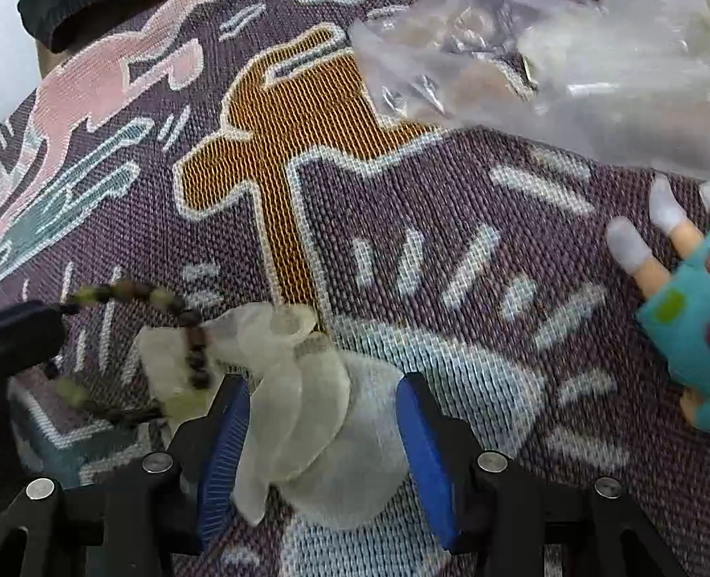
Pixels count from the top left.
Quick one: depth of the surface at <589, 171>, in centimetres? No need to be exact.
14cm
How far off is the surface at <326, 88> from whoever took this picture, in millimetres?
182mm
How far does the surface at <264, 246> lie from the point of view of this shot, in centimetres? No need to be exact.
16cm
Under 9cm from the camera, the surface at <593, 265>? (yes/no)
no
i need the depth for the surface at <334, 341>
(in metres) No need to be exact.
0.14m
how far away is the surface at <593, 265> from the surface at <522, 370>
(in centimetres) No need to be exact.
4cm
